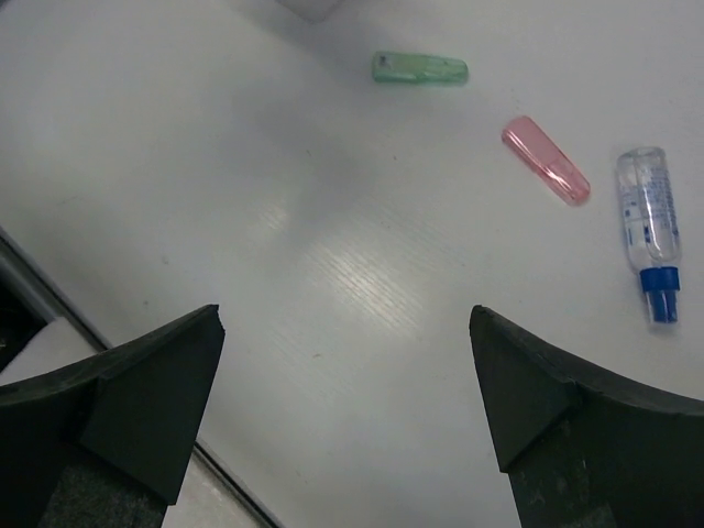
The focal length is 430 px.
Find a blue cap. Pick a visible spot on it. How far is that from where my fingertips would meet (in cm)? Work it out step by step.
Where the fingertips would meet: pixel (344, 316), depth ≈ 14.9 cm
Blue cap: pixel (658, 283), depth ≈ 29.7 cm
Forward = object depth − fingertip depth = 29.7 − 14.9 = 14.8 cm
Right of the fingertips ≈ 21.2 cm
Down from the fingertips ≈ -0.4 cm
Total distance = √(forward² + right² + down²) = √(14.8² + 21.2² + (-0.4)²) = 25.9 cm
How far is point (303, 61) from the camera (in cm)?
41.6
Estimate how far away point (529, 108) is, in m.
0.37
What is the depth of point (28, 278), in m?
0.40
